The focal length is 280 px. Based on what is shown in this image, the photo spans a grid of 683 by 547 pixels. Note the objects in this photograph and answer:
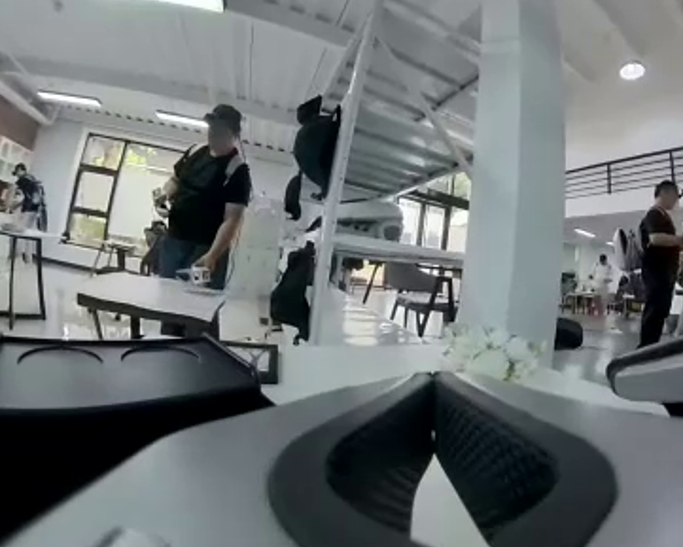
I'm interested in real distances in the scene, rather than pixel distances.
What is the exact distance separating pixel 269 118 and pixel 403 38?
343.3 centimetres

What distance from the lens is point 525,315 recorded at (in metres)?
0.682

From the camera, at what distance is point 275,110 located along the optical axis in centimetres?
384.4

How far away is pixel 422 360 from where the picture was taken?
0.612 metres

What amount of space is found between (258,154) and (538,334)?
5362mm

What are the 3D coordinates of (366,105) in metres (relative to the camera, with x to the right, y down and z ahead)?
(0.053, -0.525, 0.809)

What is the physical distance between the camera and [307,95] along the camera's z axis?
342.0 cm

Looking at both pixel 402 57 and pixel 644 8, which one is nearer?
pixel 402 57

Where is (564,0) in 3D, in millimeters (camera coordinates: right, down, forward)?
(3081, -4198, 2237)

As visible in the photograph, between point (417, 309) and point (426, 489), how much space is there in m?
1.656

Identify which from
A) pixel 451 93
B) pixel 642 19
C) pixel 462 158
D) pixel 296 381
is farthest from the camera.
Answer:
pixel 642 19

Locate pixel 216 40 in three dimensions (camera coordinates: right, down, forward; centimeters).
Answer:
(-149.7, -233.8, 249.1)

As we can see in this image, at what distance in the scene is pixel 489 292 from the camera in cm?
73.8

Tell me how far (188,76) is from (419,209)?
4501mm

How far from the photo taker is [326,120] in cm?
78.3

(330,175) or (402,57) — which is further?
(402,57)

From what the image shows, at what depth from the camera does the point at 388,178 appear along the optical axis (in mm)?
1595

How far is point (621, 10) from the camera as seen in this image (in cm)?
183.8

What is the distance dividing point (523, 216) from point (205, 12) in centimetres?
324.8

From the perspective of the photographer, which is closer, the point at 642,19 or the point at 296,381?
the point at 296,381

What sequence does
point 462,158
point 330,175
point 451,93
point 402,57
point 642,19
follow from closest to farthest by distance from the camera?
point 330,175
point 462,158
point 402,57
point 451,93
point 642,19

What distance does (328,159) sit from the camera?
2.637 feet

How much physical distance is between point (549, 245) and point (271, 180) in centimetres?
508.9
